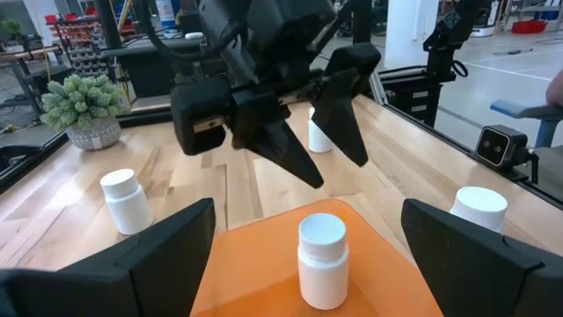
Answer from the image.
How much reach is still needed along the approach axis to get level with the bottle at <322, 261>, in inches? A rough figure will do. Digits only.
3
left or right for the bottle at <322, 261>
right
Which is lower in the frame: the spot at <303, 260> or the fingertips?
the spot at <303, 260>
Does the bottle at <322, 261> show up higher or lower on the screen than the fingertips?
lower
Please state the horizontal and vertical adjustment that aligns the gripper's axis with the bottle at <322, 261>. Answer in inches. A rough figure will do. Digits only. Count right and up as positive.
[1, -4]
